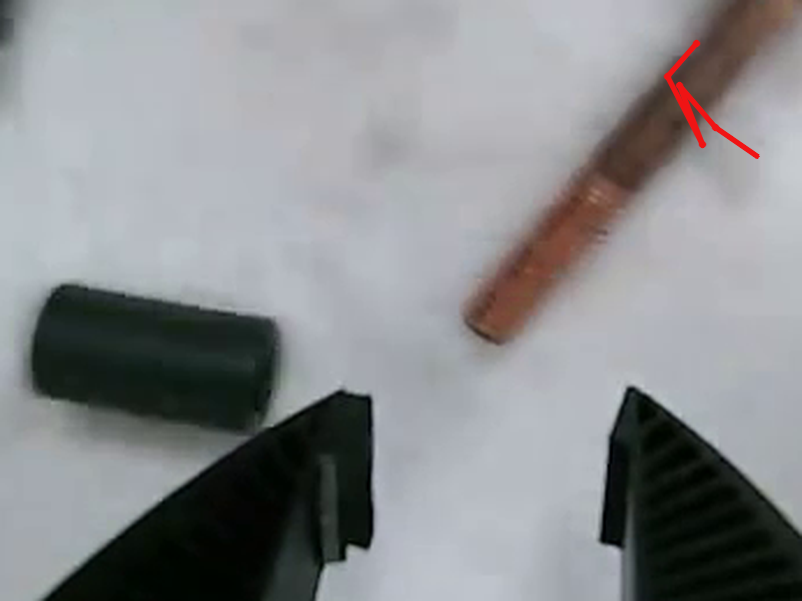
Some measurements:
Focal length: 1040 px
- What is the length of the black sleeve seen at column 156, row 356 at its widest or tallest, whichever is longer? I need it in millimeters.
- 37mm
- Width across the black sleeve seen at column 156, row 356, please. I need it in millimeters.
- 18mm
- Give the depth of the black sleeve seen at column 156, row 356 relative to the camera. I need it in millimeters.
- 156mm
